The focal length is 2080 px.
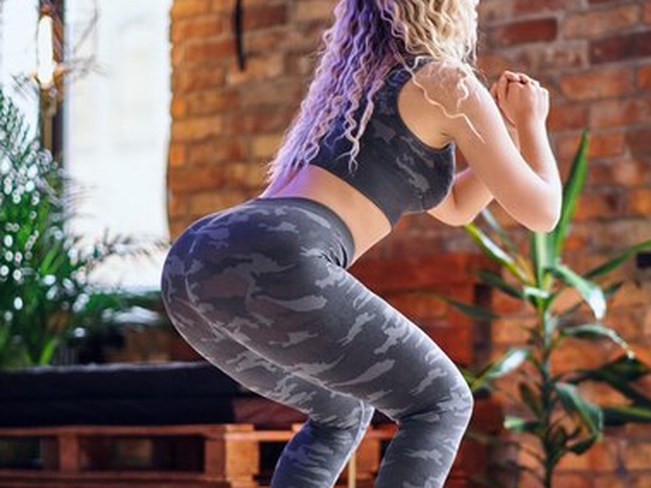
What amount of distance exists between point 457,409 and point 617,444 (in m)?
1.83

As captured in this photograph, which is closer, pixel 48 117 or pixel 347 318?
pixel 347 318

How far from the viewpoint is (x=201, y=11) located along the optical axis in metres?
6.50

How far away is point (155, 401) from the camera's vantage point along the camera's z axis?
17.8 feet

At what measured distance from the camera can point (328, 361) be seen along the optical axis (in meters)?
3.39

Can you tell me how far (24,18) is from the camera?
26.4ft

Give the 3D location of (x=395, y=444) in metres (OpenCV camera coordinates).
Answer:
(0.12, 0.34, 3.49)

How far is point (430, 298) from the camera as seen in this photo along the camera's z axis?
5.67 meters

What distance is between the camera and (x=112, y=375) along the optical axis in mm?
5527

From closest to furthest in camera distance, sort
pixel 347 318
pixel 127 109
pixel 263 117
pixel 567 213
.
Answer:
1. pixel 347 318
2. pixel 567 213
3. pixel 263 117
4. pixel 127 109

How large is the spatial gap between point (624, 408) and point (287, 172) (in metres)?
1.75

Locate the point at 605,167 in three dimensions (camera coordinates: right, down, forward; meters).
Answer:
(0.72, -0.20, 5.31)

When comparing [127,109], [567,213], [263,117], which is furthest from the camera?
[127,109]

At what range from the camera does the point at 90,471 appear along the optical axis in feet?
18.2

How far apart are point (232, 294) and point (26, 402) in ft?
8.36

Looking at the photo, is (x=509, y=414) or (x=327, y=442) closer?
(x=327, y=442)

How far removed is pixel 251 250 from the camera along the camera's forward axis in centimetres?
337

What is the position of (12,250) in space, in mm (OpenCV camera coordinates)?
(-920, 18, 6150)

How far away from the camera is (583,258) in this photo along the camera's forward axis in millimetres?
5351

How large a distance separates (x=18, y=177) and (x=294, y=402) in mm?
2777

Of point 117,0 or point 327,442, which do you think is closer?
point 327,442

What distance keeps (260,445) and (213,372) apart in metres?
0.40

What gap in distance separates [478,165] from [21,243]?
9.75ft
